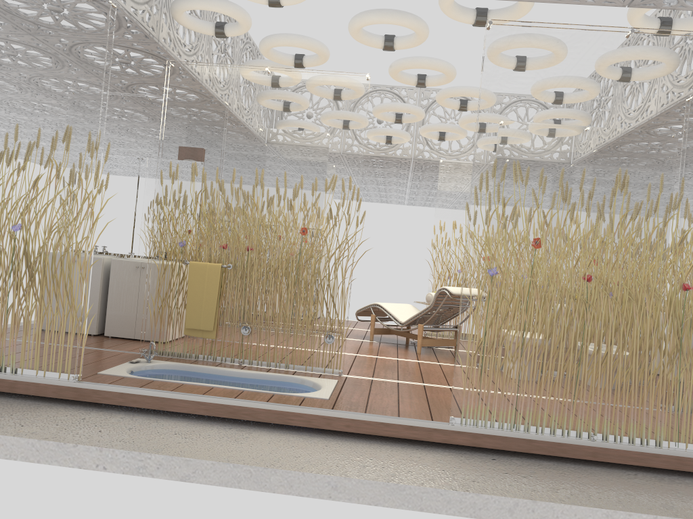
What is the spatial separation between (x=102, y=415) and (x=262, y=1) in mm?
3354

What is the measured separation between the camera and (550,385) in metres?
3.77

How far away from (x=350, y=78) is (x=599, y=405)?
3.24 m

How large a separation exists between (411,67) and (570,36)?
8.08 feet

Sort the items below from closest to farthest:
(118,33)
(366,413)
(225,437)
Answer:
(225,437) < (366,413) < (118,33)

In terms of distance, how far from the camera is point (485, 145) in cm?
382

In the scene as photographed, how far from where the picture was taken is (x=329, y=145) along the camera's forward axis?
16.9ft

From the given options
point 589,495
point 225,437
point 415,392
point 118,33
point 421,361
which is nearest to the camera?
point 589,495

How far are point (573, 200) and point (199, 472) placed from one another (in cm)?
275

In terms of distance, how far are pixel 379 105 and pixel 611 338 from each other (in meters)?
5.02

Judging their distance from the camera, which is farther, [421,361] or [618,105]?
[421,361]

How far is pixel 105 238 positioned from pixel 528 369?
481 cm

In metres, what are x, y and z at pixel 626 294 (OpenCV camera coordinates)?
(1.74, 0.22, 3.74)

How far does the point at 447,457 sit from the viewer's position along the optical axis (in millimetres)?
3693

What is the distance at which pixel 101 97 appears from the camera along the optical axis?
403 cm

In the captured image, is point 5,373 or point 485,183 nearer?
point 485,183

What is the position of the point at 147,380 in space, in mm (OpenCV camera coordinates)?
(-1429, 869, 4316)

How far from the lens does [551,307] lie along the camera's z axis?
3775mm

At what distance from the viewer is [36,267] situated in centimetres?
406

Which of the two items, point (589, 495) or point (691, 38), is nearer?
point (589, 495)

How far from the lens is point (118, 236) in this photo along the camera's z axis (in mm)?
6585

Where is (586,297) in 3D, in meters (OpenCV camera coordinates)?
(1.50, 0.24, 3.76)

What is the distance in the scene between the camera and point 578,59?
12.4 feet
